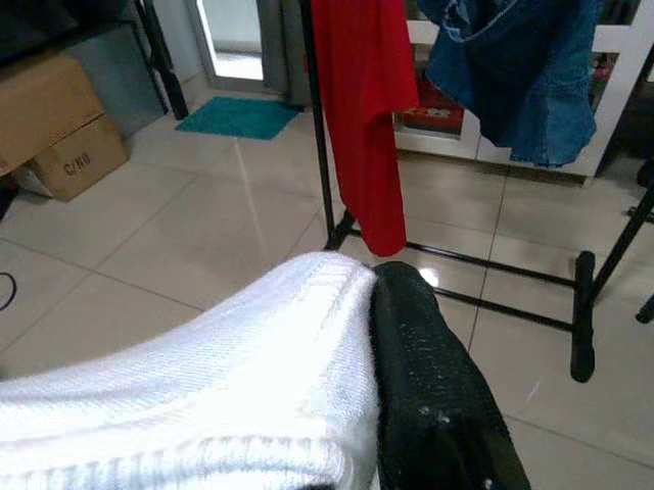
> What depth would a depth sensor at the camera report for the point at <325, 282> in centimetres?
8.2 centimeters
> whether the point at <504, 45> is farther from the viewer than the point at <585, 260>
no
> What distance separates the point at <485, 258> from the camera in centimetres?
106.9 centimeters
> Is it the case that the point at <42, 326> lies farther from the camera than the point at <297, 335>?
yes
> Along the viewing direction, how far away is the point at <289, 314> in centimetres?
7.5 centimeters
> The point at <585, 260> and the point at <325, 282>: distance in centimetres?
109.7 centimeters
